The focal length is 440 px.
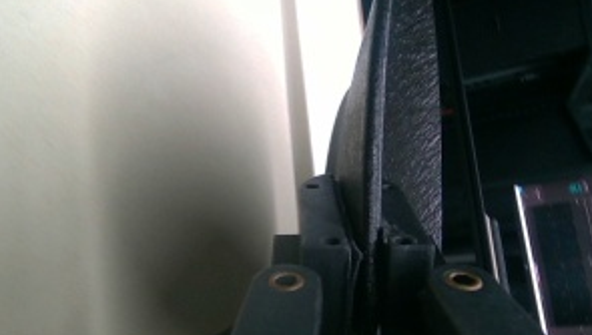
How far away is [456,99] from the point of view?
4.458ft

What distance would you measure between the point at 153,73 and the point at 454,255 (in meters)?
1.626

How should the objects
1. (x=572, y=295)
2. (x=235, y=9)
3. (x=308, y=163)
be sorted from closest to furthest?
(x=235, y=9) < (x=308, y=163) < (x=572, y=295)

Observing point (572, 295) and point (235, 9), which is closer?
point (235, 9)

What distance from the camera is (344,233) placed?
0.085 metres

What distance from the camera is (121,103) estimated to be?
0.175 m

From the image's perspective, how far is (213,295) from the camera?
20.5 centimetres

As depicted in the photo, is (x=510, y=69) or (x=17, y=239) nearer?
(x=17, y=239)

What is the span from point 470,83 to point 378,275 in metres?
1.655

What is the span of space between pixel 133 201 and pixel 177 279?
0.130 ft

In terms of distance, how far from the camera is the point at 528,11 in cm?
152.6

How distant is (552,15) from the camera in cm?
149.1

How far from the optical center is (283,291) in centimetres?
6.8

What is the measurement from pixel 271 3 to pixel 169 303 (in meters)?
0.228

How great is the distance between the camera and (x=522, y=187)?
4.902 feet

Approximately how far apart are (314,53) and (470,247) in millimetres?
1439

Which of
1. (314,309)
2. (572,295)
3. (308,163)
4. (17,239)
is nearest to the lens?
(314,309)

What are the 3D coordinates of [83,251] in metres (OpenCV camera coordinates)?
(-0.071, 0.028, 0.147)

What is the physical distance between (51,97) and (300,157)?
179 mm

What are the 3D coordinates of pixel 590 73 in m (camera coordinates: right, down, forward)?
(1.129, -0.361, 1.641)

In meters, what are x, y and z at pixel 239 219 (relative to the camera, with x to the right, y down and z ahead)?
(-0.030, 0.028, 0.235)

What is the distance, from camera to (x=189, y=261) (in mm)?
194
